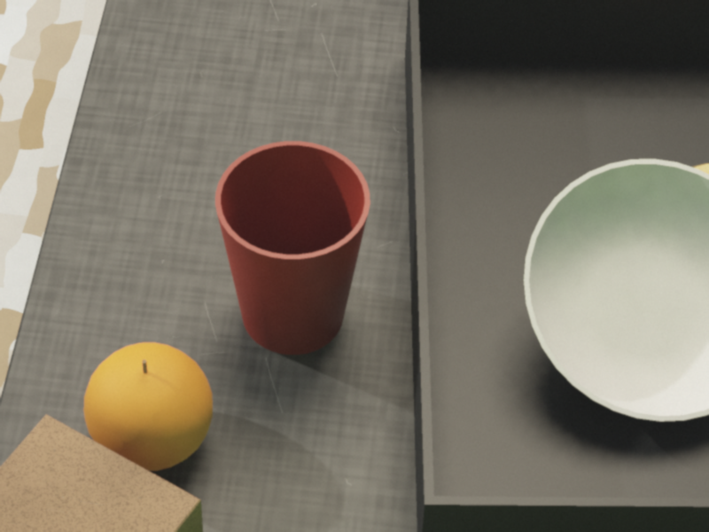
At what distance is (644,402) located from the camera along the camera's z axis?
123.4cm

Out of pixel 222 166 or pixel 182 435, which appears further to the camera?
pixel 222 166

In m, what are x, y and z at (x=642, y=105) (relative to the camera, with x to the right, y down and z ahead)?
(0.190, -0.106, 1.402)

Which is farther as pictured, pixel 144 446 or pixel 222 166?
pixel 222 166

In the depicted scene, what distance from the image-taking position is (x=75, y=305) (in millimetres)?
1292

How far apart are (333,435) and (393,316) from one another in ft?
0.311

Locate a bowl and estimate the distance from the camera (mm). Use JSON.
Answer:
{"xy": [627, 287], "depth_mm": 1268}

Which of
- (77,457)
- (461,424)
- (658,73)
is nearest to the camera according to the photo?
(77,457)

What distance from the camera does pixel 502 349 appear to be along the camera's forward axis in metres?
1.274

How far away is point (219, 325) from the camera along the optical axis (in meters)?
1.285

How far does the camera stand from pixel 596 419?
1.244 m

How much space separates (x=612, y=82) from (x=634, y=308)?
0.209 m

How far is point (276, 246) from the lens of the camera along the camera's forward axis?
50.64 inches

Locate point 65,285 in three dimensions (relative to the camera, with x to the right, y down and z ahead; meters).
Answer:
(-0.178, 0.012, 1.302)

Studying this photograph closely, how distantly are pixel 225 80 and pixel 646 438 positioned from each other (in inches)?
15.10

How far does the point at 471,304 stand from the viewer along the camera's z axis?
1295mm

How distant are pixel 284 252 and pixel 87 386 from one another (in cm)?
14.5

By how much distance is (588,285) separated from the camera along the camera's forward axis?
4.152 ft
